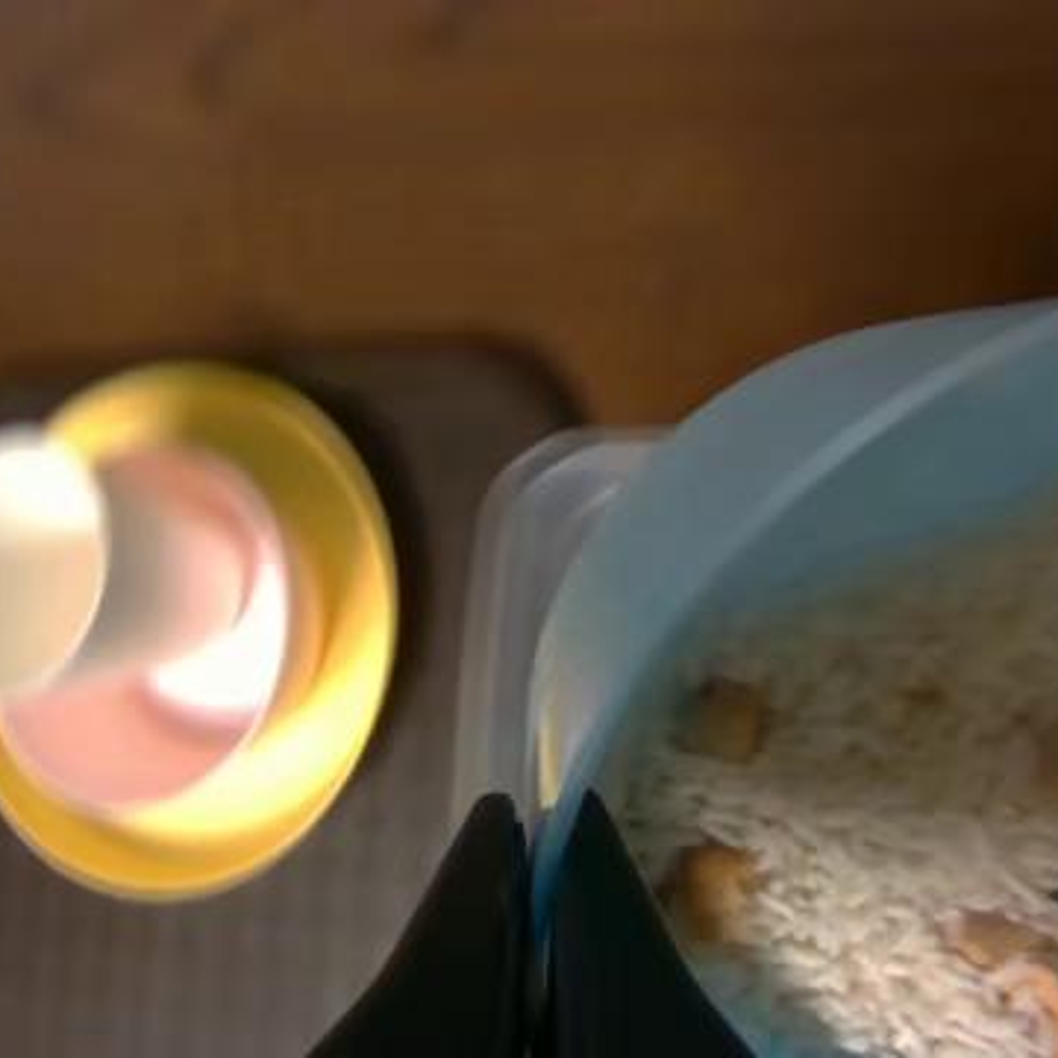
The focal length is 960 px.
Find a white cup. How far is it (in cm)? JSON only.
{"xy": [69, 583], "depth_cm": 27.6}
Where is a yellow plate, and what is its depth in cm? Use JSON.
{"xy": [204, 407], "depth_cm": 35.1}
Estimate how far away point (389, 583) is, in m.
0.329
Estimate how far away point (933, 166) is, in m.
0.302
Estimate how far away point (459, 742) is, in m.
0.323
